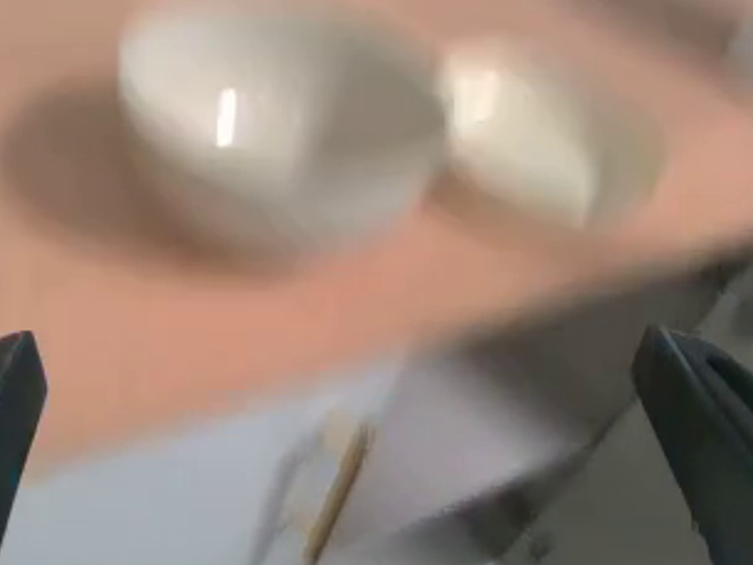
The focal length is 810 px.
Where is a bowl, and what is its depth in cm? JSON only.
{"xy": [282, 109], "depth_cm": 40.6}
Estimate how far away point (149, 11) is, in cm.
49.5
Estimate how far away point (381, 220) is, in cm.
32.5
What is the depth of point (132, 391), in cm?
29.7
